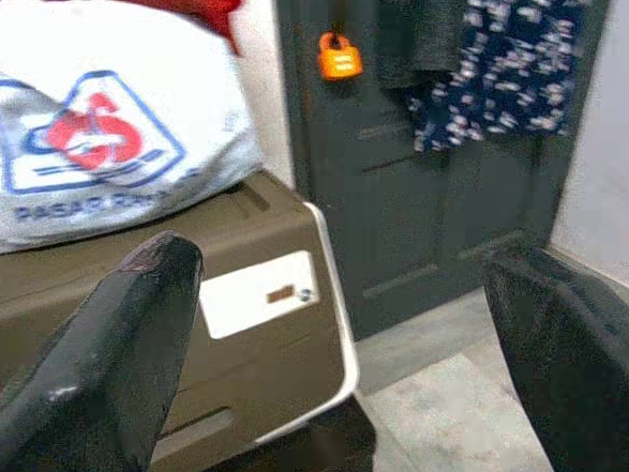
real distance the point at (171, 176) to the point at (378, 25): 21.8 inches
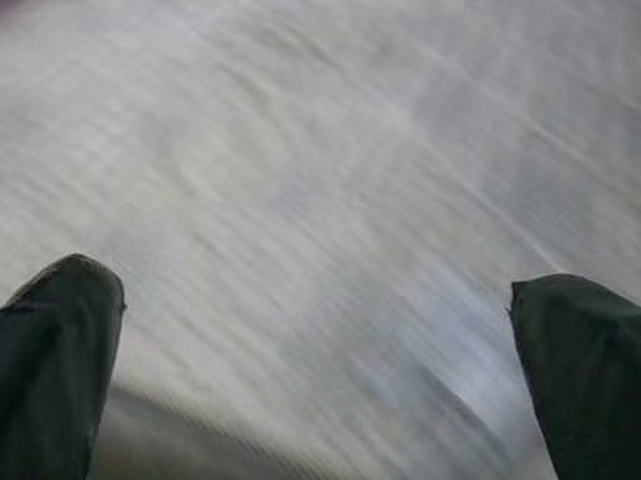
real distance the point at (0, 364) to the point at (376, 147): 16.0 inches
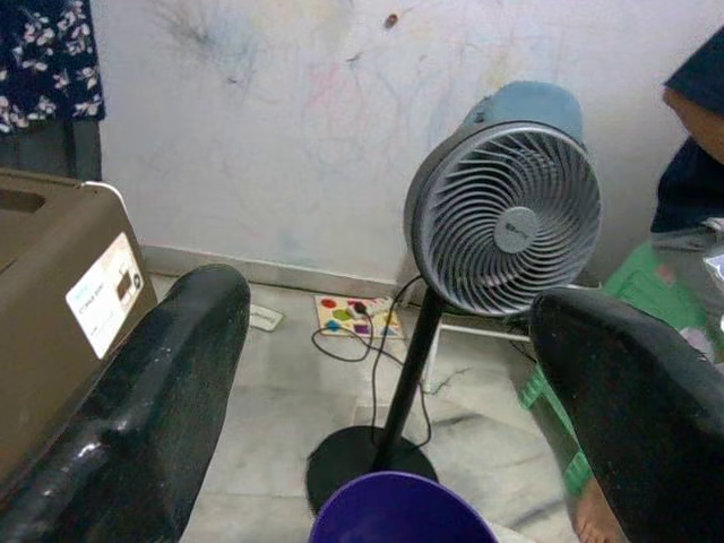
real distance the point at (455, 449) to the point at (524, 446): 7.4 inches
